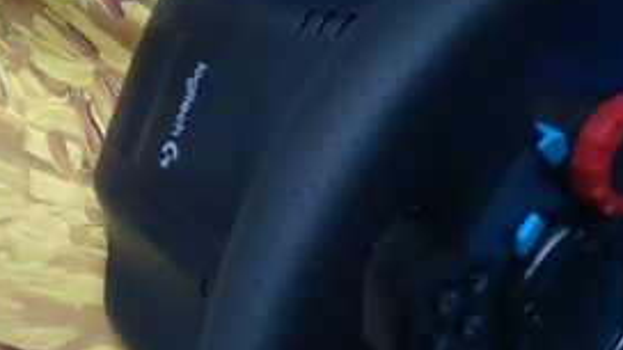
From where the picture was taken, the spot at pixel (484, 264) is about 31.5cm away.
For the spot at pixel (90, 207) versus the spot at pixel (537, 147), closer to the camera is the spot at pixel (537, 147).
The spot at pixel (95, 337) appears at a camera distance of 53.7cm.
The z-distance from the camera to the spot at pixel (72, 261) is 53.7cm.
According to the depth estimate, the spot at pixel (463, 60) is 19.6cm from the camera.
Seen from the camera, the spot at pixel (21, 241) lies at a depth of 54.0cm.
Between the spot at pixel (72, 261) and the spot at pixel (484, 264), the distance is 28.3cm.
